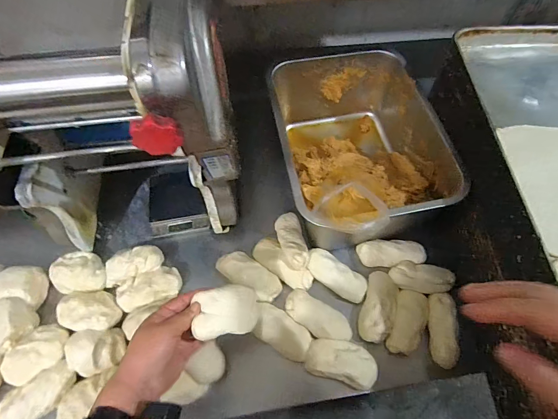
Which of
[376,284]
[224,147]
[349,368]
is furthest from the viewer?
[376,284]

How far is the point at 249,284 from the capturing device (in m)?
0.545

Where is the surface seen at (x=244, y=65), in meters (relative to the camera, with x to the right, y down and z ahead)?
(-0.087, -0.374, 0.899)

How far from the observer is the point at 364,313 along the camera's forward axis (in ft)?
1.702

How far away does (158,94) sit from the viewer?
0.333 meters

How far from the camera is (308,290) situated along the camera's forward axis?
558 millimetres

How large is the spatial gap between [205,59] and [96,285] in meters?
0.403

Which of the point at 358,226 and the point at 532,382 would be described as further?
the point at 358,226

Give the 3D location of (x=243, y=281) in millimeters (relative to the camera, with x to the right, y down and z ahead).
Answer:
(-54, 114, 547)

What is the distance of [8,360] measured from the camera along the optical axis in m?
0.512

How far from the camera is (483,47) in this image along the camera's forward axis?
55.0cm

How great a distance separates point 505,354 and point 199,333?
0.317 meters

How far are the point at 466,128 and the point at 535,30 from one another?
0.244 metres

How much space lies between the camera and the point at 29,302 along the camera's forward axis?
55.5cm

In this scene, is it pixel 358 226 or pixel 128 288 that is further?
pixel 128 288

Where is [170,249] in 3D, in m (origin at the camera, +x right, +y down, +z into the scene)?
(-0.188, 0.070, 0.620)

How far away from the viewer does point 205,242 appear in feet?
2.056

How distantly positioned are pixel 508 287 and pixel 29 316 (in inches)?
24.90

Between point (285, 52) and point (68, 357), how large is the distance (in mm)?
811

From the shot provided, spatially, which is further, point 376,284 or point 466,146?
point 376,284

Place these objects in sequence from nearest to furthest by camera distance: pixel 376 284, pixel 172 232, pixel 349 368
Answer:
pixel 349 368, pixel 376 284, pixel 172 232

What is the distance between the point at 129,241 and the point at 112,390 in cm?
31.0

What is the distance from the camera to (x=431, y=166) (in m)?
0.561
